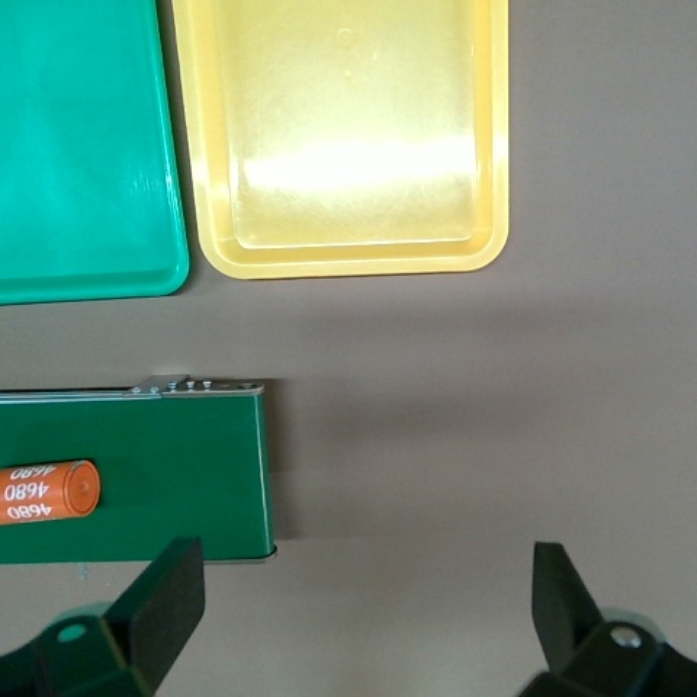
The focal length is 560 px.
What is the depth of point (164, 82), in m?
0.466
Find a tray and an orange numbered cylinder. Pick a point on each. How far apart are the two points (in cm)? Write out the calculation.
Tray: at (346, 119), depth ≈ 48.4 cm
Orange numbered cylinder: at (55, 490), depth ≈ 44.6 cm
Offset in the image plane ≈ 38.6 cm
Depth offset = 48.4 - 44.6 = 3.8 cm
Straight-line distance = sqrt(offset in the image plane^2 + depth offset^2) = sqrt(38.6^2 + 3.8^2) = 38.8 cm
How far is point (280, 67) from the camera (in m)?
0.474
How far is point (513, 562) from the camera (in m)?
0.575
